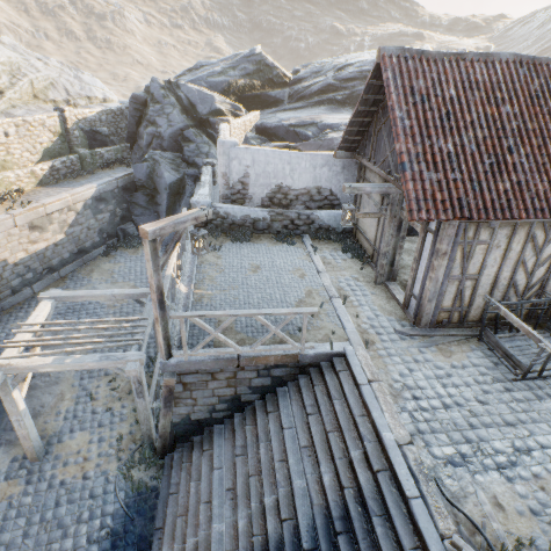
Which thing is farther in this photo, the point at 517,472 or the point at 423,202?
the point at 423,202

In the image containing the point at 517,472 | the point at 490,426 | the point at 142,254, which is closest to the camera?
the point at 517,472

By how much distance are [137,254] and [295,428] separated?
14.5 m

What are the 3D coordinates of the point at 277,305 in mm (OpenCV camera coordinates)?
(75, 789, 9878)

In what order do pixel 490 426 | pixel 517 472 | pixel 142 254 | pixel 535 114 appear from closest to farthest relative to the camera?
pixel 517 472 → pixel 490 426 → pixel 535 114 → pixel 142 254

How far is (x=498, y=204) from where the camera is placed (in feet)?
25.5

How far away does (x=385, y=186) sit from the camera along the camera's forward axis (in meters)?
9.40

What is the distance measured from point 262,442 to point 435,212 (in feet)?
19.7

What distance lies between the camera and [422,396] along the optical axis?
7.28m

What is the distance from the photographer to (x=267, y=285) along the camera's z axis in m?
10.7

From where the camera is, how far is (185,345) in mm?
7740

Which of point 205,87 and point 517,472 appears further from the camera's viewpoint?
point 205,87

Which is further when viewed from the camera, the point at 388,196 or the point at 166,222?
the point at 388,196

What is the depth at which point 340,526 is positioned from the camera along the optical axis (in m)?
5.86

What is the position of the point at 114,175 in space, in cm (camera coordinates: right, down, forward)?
(-854, -533, 1984)

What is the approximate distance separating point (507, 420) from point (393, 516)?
3020mm

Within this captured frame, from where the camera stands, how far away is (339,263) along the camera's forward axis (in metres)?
12.1

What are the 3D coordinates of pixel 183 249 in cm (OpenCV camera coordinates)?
(-295, -84, 1207)

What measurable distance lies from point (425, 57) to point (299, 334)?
23.7 feet

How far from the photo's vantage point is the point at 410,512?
5462 mm

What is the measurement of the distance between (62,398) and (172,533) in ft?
18.5

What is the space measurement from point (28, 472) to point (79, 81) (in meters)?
28.1

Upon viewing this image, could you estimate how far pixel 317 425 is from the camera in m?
7.49
